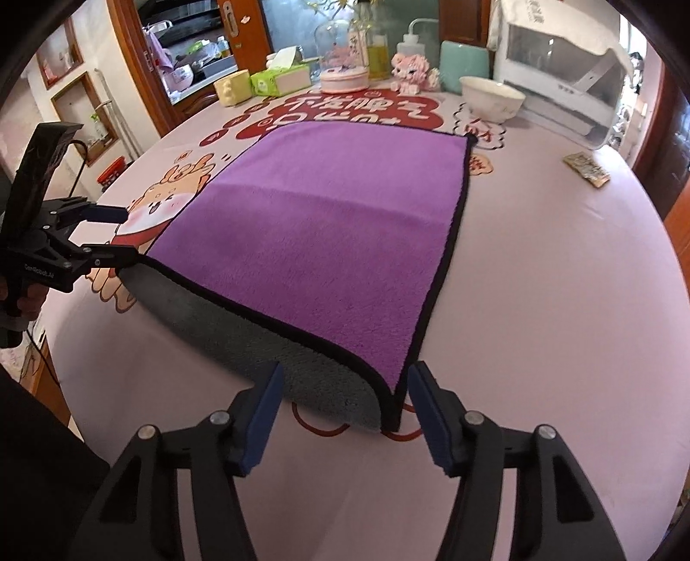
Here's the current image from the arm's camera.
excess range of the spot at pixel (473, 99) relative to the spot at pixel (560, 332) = 147 mm
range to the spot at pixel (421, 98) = 378 mm
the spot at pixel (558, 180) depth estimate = 233 mm
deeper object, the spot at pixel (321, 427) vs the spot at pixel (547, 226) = The spot at pixel (547, 226)
